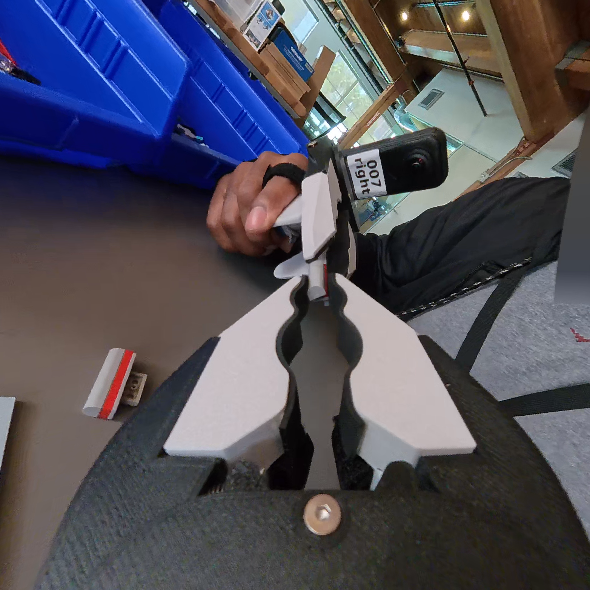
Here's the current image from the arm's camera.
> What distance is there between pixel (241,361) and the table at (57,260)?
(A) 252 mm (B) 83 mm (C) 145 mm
(C) 145 mm
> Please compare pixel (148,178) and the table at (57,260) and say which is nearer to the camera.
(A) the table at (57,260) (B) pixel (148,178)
(A) the table at (57,260)
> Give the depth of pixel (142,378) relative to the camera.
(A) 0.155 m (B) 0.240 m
(A) 0.155 m
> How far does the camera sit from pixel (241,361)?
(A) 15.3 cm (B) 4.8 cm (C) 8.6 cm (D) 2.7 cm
(C) 8.6 cm
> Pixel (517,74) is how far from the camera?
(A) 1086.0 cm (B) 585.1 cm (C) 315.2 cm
(C) 315.2 cm
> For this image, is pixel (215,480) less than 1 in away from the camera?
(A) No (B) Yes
(A) No
